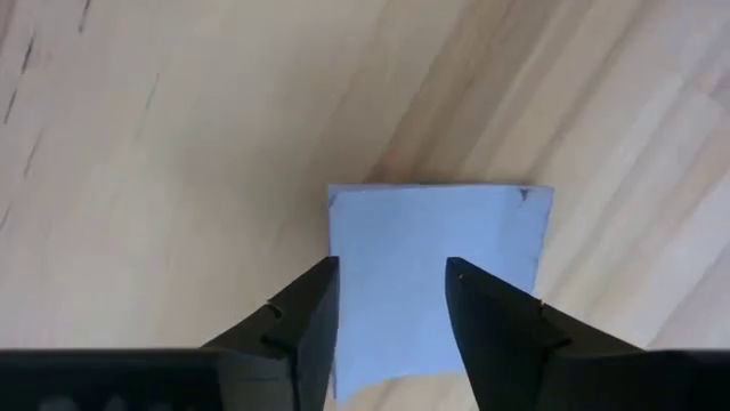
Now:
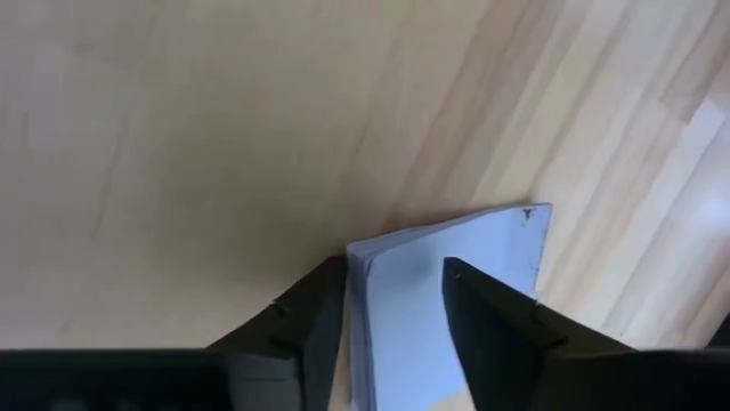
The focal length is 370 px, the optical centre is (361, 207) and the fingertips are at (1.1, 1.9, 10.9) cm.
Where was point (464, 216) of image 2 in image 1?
[452, 182]
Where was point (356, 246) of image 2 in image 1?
[340, 187]
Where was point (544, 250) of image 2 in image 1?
[545, 236]
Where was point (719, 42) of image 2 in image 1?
out of view
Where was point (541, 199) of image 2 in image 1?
[543, 182]
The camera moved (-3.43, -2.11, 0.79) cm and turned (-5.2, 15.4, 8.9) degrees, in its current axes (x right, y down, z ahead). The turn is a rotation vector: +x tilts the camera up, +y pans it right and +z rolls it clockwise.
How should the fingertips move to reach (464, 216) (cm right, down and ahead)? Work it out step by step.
In image 1: (452, 182)
Lens distortion: small
With the camera's turn undone = (452, 182) rotated by (5.2, -15.4, -8.9) degrees = (344, 143)
Parallax in x = 344 − 464 = -120 px
Pixels from centre = 344 − 361 = -17 px
Depth = (focal length × move right − pixels from centre × move ahead) ÷ parallax = (370 × (-3.43) − (-17) × 0.79) ÷ (-120) = (-1269.1 − (-13.43)) ÷ (-120) = -1255.67 ÷ (-120) = 10.5 cm
Right of the camera = (x − centre x) × depth ÷ focal length = (464 − 361) × 10.5 ÷ 370 = 2.9 cm
Down from the camera = (y − centre y) × depth ÷ focal length = (216 − 207) × 10.5 ÷ 370 = 0.3 cm
Offset = (right, down, depth) − fingertips = (2.9, 0.3, 10.5) − (1.1, 1.9, 10.9) = (1.8, -1.6, -0.4) cm
Between the fingers? maybe
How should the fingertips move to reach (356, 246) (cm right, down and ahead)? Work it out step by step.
In image 1: (340, 187)
Lens distortion: small
With the camera's turn undone = (340, 187) rotated by (5.2, -15.4, -8.9) degrees = (230, 163)
Parallax in x = 230 − 356 = -126 px
Pixels from centre = 230 − 361 = -131 px
Depth = (focal length × move right − pixels from centre × move ahead) ÷ parallax = (370 × (-3.43) − (-131) × 0.79) ÷ (-126) = (-1269.1 − (-103.49)) ÷ (-126) = -1165.61 ÷ (-126) = 9.3 cm
Right of the camera = (x − centre x) × depth ÷ focal length = (356 − 361) × 9.3 ÷ 370 = -0.1 cm
Down from the camera = (y − centre y) × depth ÷ focal length = (246 − 207) × 9.3 ÷ 370 = 1.0 cm
Offset = (right, down, depth) − fingertips = (-0.1, 1.0, 9.3) − (1.1, 1.9, 10.9) = (-1.2, -0.9, -1.6) cm
Between the fingers? maybe
